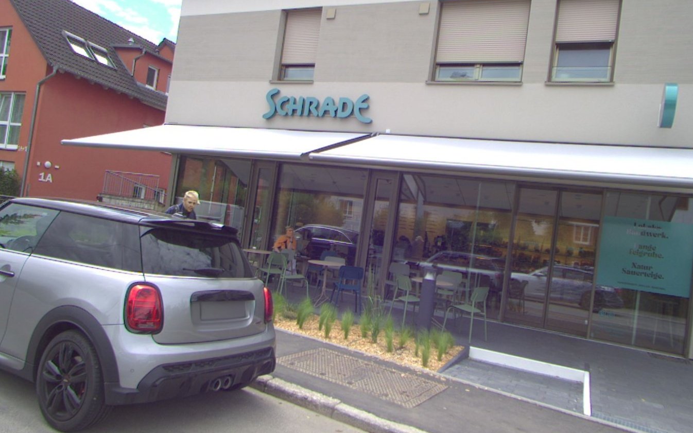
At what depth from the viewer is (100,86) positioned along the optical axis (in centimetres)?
2197

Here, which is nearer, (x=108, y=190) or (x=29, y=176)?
(x=29, y=176)

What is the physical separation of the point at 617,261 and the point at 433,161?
162 inches

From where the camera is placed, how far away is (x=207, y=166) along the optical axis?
45.2 ft

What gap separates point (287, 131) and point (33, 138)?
532 inches

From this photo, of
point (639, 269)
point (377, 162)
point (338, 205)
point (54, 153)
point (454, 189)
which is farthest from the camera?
point (54, 153)

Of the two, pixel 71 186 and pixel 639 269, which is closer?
pixel 639 269

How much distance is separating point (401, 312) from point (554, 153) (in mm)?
3780

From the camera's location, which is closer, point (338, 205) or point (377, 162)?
point (377, 162)

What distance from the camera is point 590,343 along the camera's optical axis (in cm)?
854

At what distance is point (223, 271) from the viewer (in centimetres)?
379

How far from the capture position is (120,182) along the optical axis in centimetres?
2333

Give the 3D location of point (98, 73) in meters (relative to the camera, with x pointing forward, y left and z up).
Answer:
(21.76, 10.38, 5.78)

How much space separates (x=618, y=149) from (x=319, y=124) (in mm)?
6116

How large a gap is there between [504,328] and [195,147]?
6407 millimetres

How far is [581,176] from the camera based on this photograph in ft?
21.1

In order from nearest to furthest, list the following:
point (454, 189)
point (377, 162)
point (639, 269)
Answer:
point (377, 162)
point (639, 269)
point (454, 189)

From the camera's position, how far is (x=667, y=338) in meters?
10.5

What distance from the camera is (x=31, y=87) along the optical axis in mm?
20221

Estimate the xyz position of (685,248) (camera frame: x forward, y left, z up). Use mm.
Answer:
(8427, -5772, -518)

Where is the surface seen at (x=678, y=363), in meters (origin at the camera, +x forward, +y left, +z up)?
(7.66, -5.15, -2.19)

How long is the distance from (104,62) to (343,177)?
1555 cm

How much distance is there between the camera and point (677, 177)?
6.17 meters
